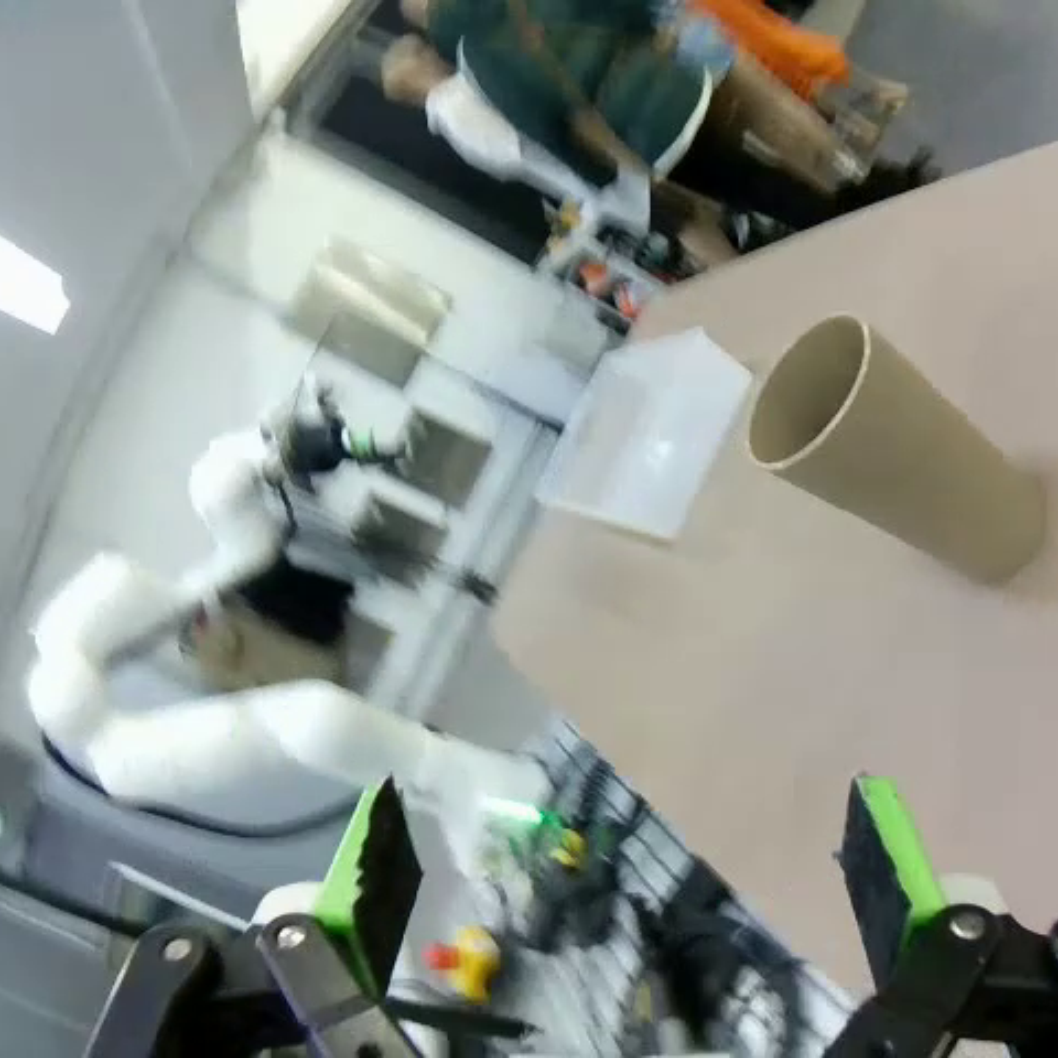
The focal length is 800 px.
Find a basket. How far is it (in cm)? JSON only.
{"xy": [653, 433], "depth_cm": 80.6}
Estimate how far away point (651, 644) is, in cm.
72.1
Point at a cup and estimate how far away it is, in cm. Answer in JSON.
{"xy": [895, 450], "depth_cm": 34.6}
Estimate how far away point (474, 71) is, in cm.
175.5
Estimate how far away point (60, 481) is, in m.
3.29
